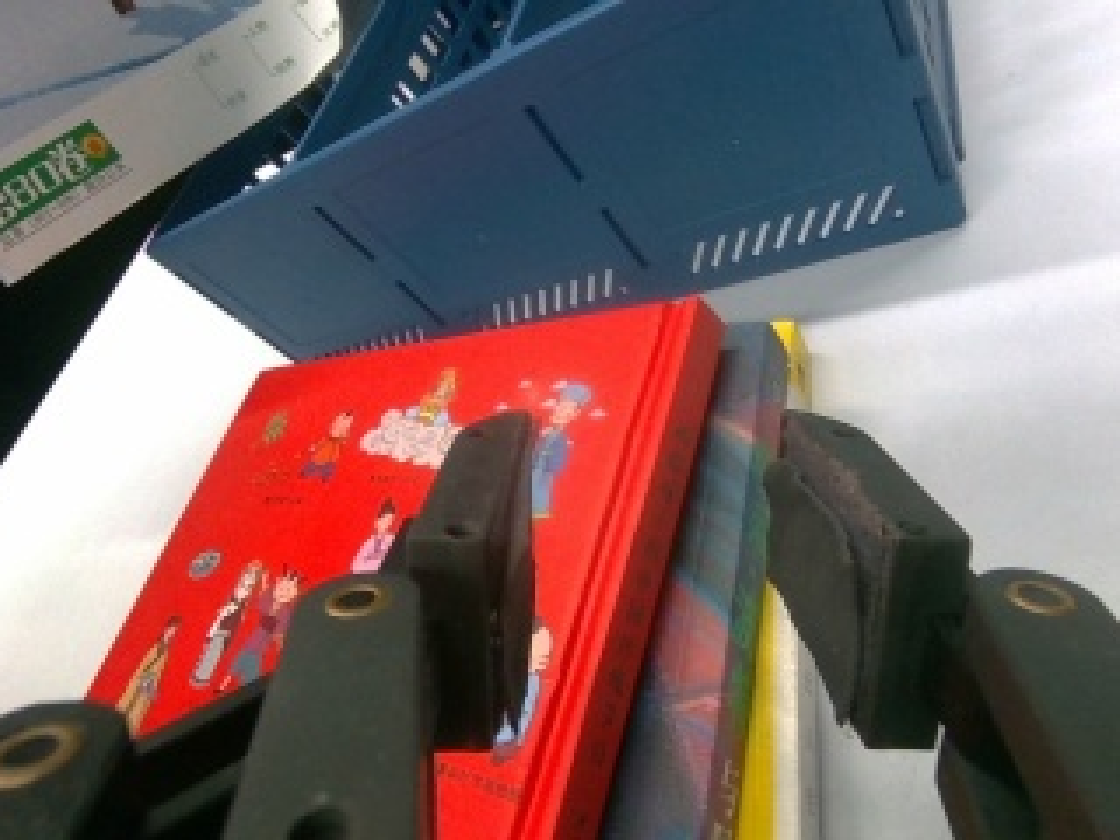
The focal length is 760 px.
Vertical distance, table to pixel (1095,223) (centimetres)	0.0
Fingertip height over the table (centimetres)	7.0
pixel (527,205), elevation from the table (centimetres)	5.0
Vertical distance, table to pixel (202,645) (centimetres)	4.5
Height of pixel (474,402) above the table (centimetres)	4.8
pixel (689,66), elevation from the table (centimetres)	6.9
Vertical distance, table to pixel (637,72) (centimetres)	7.2
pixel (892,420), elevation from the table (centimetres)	0.0
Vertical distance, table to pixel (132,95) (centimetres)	11.7
